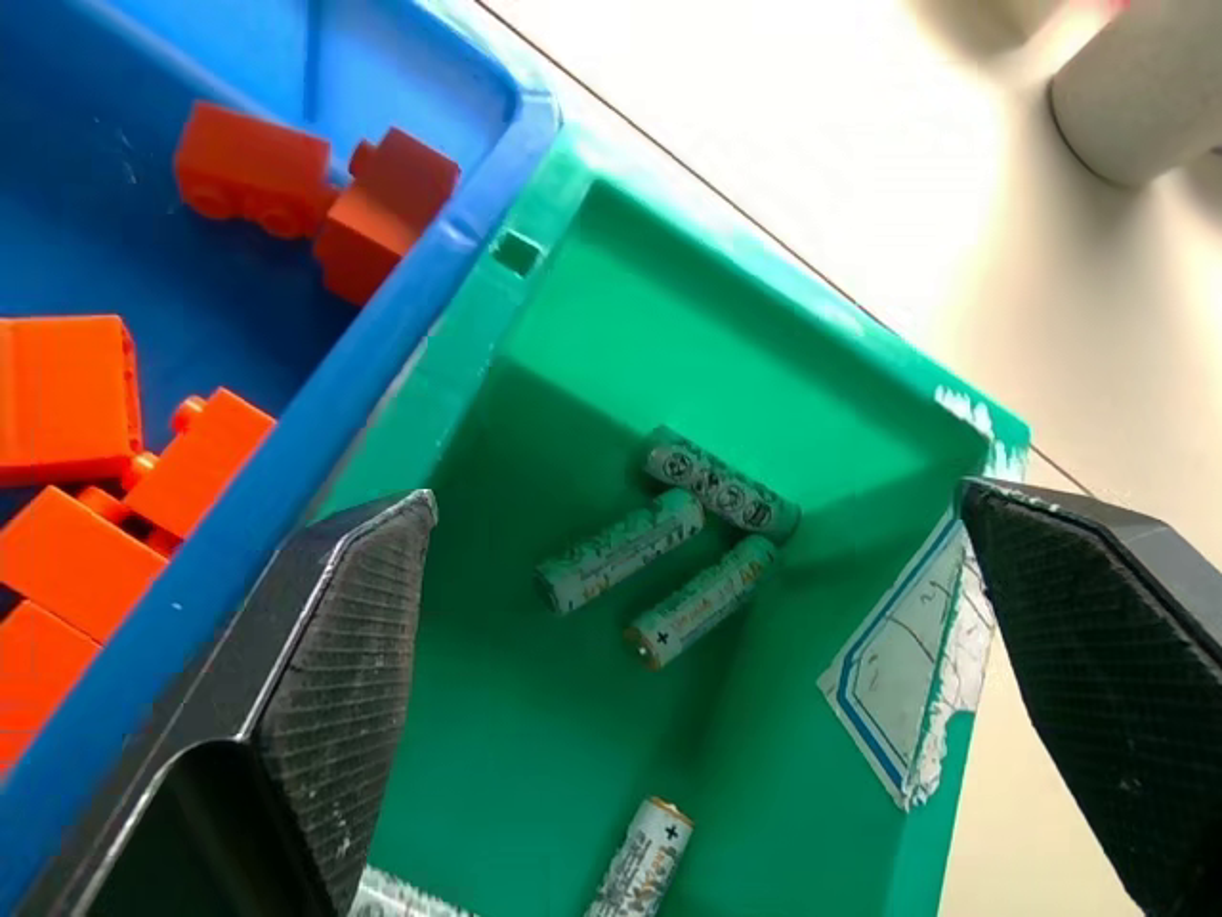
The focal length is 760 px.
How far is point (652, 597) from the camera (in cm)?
21.5
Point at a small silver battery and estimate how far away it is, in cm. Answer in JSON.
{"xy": [673, 625], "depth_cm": 20.4}
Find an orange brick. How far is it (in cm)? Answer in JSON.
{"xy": [69, 400], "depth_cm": 15.2}
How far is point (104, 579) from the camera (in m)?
0.142
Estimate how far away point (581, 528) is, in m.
0.212
